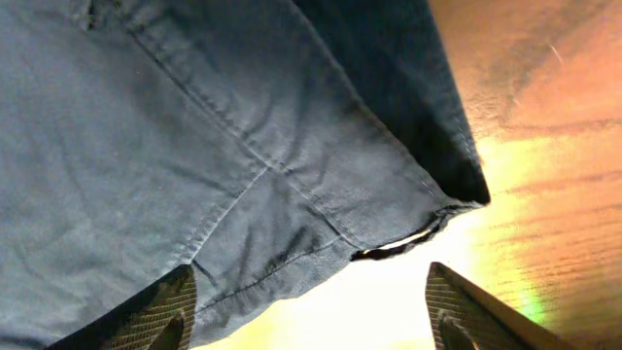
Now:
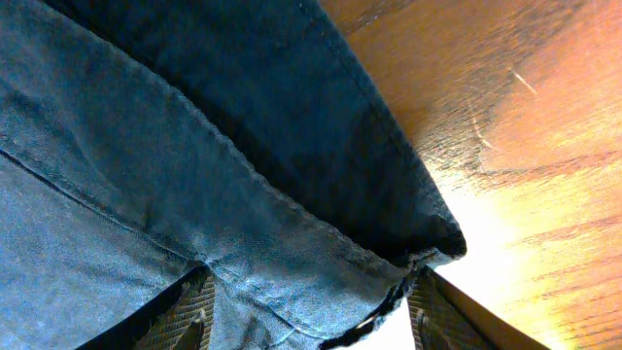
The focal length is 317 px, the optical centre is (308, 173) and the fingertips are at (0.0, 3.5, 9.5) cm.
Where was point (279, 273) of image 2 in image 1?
[342, 185]
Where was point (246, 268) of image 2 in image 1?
[316, 179]
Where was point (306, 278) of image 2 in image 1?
[363, 192]
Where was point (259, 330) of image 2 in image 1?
[306, 237]
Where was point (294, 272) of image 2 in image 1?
[355, 186]
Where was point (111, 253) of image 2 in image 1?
[203, 156]
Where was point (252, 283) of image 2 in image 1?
[315, 193]
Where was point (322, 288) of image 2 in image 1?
[373, 202]
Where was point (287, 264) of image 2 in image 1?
[351, 179]
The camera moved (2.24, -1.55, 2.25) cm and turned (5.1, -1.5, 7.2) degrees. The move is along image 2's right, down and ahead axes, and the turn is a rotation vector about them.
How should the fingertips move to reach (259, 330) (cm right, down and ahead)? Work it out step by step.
In image 1: (306, 237)
Lens distortion: small
With the camera's turn undone = (306, 237) rotated by (-5.1, 1.5, -7.2) degrees = (324, 266)
Shift in x = 324 − 259 = 65 px
Pixels from centre = 324 − 308 = 16 px
Depth = (focal length × move right − pixels from centre × move ahead) ÷ shift = (317 × 2.24 − 16 × 2.25) ÷ 65 = (710.08 − 36) ÷ 65 = 674.08 ÷ 65 = 10.4 cm
Right of the camera = (x − centre x) × depth ÷ focal length = (259 − 308) × 10.4 ÷ 317 = -1.6 cm
Down from the camera = (y − centre y) × depth ÷ focal length = (330 − 173) × 10.4 ÷ 317 = 5.2 cm
Offset = (right, down, depth) − fingertips = (-1.6, 5.2, 10.4) − (0.0, 3.5, 9.5) = (-1.6, 1.7, 0.9) cm
Is that point where the fingertips would close? no
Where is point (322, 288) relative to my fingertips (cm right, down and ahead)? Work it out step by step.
In image 1: (373, 202)
Lens distortion: small
With the camera's turn undone = (373, 202) rotated by (-5.1, 1.5, -7.2) degrees = (387, 222)
Shift in y = 222 − 288 = -66 px
Pixels from centre = 222 − 173 = 49 px
Depth = (focal length × move down − pixels from centre × move ahead) ÷ shift = (317 × (-1.55) − 49 × 2.25) ÷ (-66) = (-491.35 − 110.25) ÷ (-66) = -601.6 ÷ (-66) = 9.1 cm
Right of the camera = (x − centre x) × depth ÷ focal length = (322 − 308) × 9.1 ÷ 317 = 0.4 cm
Down from the camera = (y − centre y) × depth ÷ focal length = (288 − 173) × 9.1 ÷ 317 = 3.3 cm
Offset = (right, down, depth) − fingertips = (0.4, 3.3, 9.1) − (0.0, 3.5, 9.5) = (0.4, -0.2, -0.4) cm
Is that point where the fingertips would close? yes
